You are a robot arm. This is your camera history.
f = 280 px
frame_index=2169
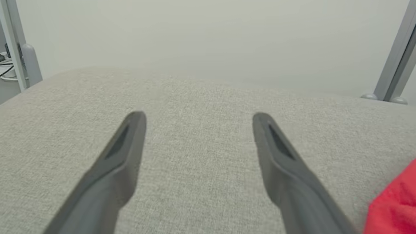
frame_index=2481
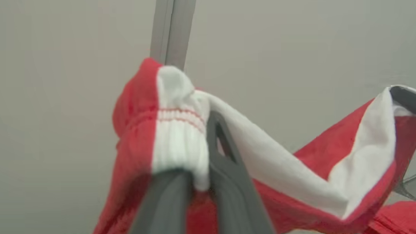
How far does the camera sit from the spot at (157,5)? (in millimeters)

around 419 mm

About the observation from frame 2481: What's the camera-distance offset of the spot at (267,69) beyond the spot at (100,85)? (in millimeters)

around 148 mm

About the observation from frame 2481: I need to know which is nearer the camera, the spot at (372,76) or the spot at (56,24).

the spot at (56,24)

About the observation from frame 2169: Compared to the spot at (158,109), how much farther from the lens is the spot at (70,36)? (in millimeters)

around 439 mm

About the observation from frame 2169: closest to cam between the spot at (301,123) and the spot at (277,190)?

the spot at (277,190)

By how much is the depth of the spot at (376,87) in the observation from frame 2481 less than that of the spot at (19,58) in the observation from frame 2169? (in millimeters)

140 mm

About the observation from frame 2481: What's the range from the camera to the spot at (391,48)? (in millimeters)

around 770 mm

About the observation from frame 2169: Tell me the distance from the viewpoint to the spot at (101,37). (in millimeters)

around 766 mm

